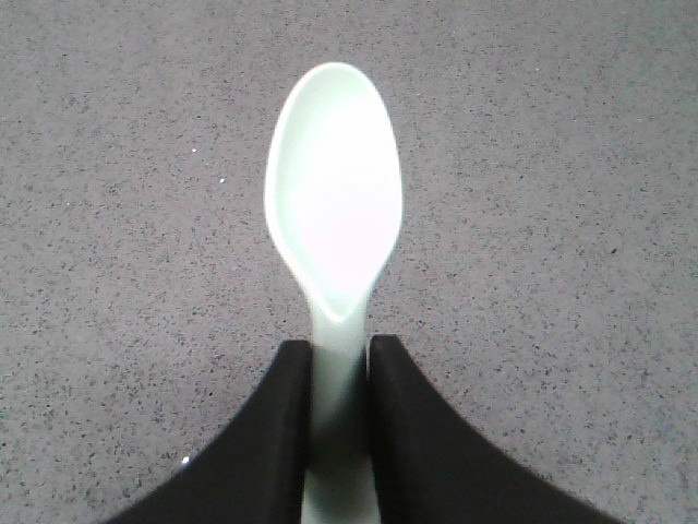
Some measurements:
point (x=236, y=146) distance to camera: 44.8 cm
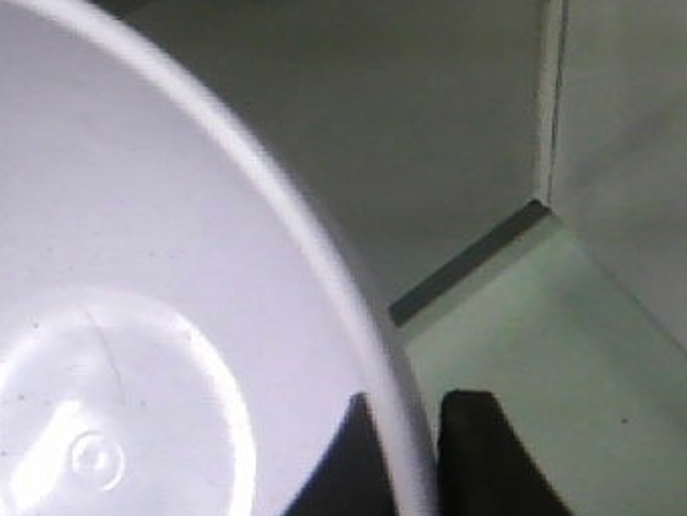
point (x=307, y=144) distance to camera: 77.2 cm
